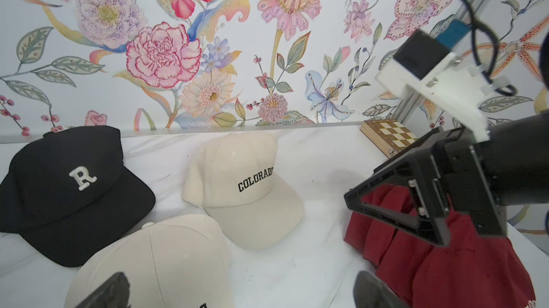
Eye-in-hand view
Horizontally in the photo, is the path from the maroon cap @ x=464, y=285 to the cream fabric cap @ x=233, y=184 to the right or to the left?
A. right
B. left
Answer: B
Which horizontal direction, as seen in the wrist camera image, should the back black cap @ x=69, y=198 be moved so it's aligned with the gripper?
A. right
B. left
Answer: A
Which vertical direction in the image is the maroon cap @ x=464, y=285 from the back black cap @ x=69, y=198? Select up or down.
A. down
B. up
Answer: A
is the maroon cap @ x=464, y=285 down or up from the cream fabric cap @ x=233, y=184 in the photo? select one
A. down
B. up
Answer: A
